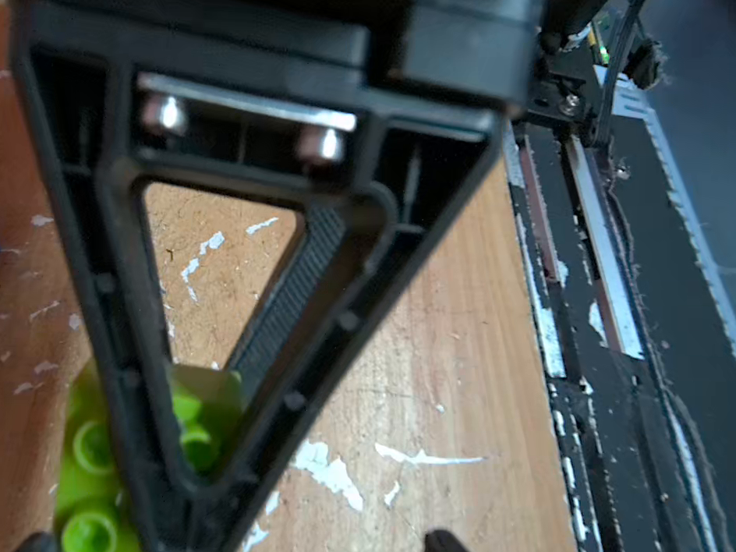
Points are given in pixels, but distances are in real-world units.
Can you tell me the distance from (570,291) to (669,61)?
0.824ft

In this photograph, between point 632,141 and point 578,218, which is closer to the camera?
point 578,218

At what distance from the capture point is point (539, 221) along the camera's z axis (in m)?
0.341

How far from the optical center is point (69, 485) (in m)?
0.089

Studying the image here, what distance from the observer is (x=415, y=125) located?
0.079 metres

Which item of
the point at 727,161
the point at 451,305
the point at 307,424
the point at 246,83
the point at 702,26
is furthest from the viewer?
the point at 702,26

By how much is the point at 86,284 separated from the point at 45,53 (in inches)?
1.24

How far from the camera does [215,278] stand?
239mm

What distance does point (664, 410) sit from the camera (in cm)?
31.0

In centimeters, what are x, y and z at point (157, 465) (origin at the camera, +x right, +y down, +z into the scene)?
(-3.7, 3.2, 8.8)

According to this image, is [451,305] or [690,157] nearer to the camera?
[451,305]

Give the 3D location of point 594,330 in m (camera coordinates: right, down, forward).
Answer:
(0.113, 0.026, 0.318)

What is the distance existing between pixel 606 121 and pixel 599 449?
21.2 centimetres

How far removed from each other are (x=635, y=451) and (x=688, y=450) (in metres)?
0.029

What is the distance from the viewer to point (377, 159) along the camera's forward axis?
0.081 m

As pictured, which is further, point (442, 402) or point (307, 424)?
point (442, 402)

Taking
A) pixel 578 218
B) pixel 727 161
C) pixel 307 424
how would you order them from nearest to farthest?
1. pixel 307 424
2. pixel 578 218
3. pixel 727 161

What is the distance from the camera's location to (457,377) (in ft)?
0.879

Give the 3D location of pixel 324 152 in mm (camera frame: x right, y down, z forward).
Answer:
(-7, -16, 75)

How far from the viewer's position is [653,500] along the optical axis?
0.932ft

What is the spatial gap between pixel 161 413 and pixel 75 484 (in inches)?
0.97

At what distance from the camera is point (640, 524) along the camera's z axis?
0.275m

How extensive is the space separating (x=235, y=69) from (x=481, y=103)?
0.118ft
